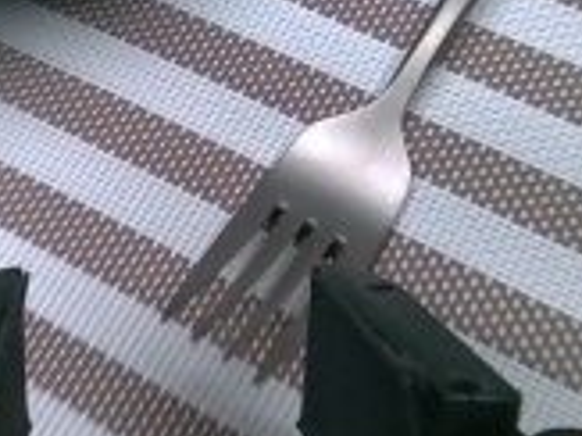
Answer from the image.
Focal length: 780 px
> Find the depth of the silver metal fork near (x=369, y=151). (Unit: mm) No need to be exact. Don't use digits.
One hundred forty-nine millimetres
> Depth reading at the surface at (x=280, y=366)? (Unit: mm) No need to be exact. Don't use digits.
One hundred thirty-six millimetres
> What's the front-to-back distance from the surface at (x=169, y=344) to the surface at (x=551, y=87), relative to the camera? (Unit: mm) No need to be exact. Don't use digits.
Twenty-five millimetres
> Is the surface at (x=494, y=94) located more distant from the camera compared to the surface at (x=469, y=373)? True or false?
True
